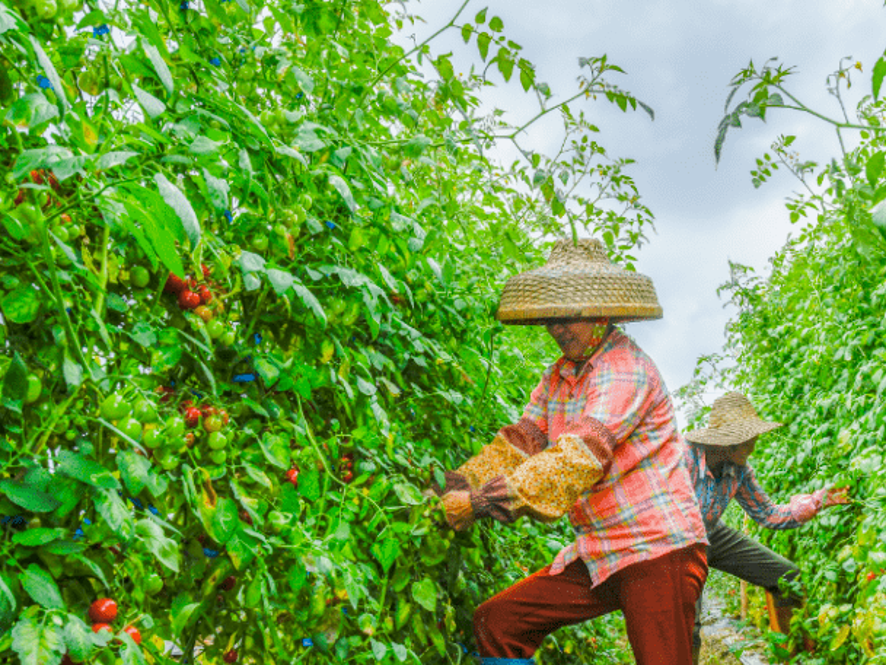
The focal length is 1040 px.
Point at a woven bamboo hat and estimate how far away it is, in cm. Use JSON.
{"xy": [577, 288], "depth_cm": 266.3}
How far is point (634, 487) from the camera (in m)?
2.67
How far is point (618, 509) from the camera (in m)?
2.67
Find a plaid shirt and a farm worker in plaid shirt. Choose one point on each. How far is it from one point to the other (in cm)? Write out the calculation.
Plaid shirt: pixel (638, 460), depth ~ 268.6 cm
Farm worker in plaid shirt: pixel (604, 500), depth ~ 268.6 cm
Offset across the image ~ 13.8 cm
Depth offset = 268.6 - 268.6 = 0.0 cm
Straight-line distance = sqrt(offset across the image**2 + depth offset**2) = sqrt(13.8**2 + 0.0**2) = 13.8 cm
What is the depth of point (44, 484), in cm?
126.7
